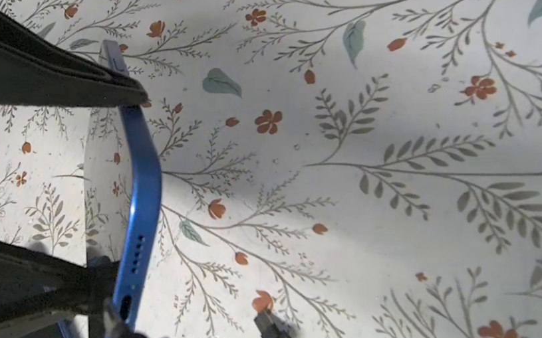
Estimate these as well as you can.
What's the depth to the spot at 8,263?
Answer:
about 0.156 m
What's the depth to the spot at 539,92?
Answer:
about 0.261 m
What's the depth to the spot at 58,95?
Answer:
about 0.103 m
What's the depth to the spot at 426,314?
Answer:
about 0.233 m
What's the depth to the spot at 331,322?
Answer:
about 0.238 m
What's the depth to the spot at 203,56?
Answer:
about 0.317 m
